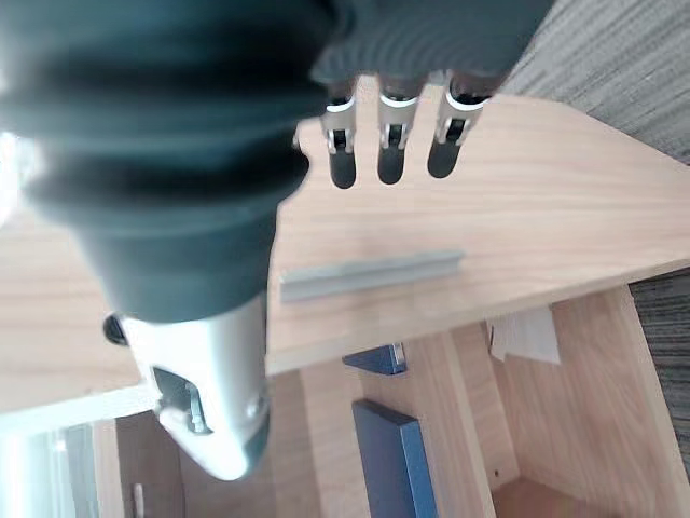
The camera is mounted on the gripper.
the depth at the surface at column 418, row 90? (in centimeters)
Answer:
It's roughly 13.8 centimeters from the lens.
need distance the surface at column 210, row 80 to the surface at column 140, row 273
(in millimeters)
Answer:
35 millimeters
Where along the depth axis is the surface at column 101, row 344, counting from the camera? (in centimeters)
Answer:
13.3 centimeters or so.
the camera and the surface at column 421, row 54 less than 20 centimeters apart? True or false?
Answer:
True.
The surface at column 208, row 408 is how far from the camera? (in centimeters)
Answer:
I'd say 8.3 centimeters.
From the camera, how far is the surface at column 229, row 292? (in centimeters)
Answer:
The surface at column 229, row 292 sits about 6.8 centimeters away.
